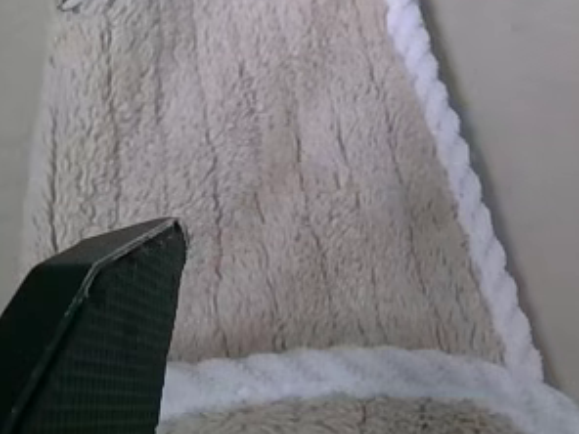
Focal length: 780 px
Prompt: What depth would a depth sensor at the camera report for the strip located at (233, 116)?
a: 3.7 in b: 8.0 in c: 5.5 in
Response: b

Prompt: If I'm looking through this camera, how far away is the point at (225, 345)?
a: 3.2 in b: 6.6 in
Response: b

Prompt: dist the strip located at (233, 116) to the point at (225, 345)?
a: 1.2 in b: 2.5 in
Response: b

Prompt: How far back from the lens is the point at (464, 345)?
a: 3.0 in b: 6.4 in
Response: b

